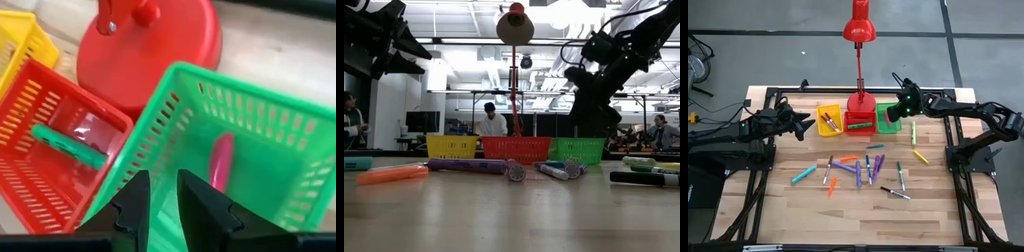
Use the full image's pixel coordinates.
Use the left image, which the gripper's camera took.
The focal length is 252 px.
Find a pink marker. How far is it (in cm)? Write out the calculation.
Location: (221, 171)
Edge pixels: (210, 160), (231, 163)
Size in pixels = sqrt((231 - 210)^2 + (163 - 160)^2) = 21 px
Physical size: about 1.5 cm
Depth = focal length * physical size / size in pixels = 252 * 1.5 / 21 = 18.0 cm
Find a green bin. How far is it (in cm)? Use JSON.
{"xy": [253, 136], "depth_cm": 18.5}
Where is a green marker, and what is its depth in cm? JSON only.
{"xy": [68, 145], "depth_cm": 24.4}
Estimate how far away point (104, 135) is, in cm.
24.8
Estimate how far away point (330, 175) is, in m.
0.12
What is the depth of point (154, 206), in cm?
20.7
